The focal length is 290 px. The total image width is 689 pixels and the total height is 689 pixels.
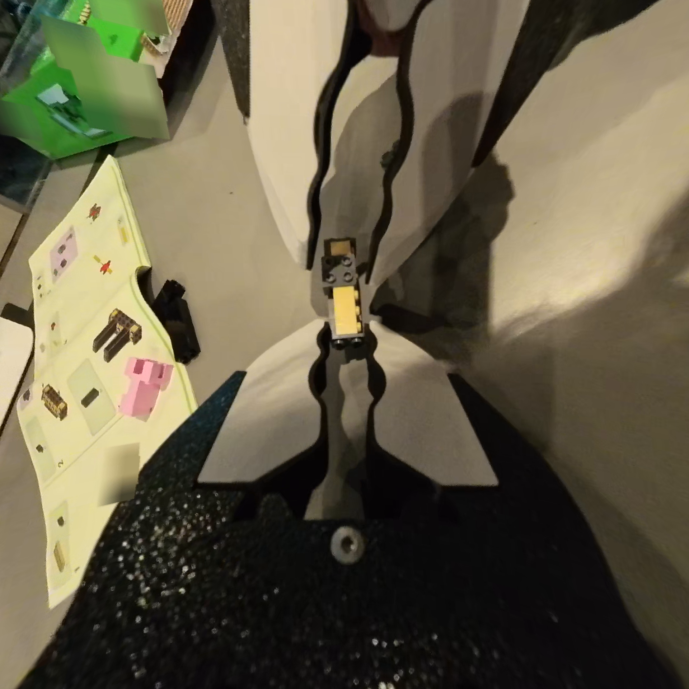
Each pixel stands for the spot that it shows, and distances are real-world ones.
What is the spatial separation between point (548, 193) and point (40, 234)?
56.7 centimetres

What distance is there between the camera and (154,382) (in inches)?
7.63

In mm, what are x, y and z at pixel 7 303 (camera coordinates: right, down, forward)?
(-447, -54, 383)

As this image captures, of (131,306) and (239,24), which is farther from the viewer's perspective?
(131,306)

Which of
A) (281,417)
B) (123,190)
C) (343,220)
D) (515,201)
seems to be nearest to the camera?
(281,417)

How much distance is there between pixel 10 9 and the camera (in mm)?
2247

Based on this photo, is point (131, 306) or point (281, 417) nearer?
point (281, 417)

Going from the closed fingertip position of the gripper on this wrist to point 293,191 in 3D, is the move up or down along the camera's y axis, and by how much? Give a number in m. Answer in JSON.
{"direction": "up", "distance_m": 0.046}

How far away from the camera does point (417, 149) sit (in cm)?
9.1

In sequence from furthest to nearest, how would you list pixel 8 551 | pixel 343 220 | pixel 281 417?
pixel 8 551 > pixel 343 220 > pixel 281 417

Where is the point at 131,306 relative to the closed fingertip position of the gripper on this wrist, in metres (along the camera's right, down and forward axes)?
(-0.161, -0.020, 0.074)

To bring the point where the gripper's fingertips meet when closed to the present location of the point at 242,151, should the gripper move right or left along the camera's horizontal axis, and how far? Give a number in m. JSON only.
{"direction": "left", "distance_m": 0.083}

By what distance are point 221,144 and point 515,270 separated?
25.9 cm

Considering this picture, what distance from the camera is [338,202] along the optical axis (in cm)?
17.7

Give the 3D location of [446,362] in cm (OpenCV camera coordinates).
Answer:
(4.5, 0.8, 12.8)

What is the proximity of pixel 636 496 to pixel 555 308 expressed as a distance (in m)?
0.068

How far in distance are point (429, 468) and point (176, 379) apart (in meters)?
0.192

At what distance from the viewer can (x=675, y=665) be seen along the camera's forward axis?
0.082m

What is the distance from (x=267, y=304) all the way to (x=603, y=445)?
6.77 inches

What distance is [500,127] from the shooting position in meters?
0.086

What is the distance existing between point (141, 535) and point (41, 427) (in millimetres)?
292

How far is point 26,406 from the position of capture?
9.98 inches

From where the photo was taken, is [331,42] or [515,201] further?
[515,201]

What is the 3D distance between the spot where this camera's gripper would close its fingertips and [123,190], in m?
0.319

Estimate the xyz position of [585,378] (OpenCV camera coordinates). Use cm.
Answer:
(8.9, 1.2, 10.6)

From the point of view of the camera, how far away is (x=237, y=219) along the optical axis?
216 millimetres

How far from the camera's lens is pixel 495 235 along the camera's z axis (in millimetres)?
132
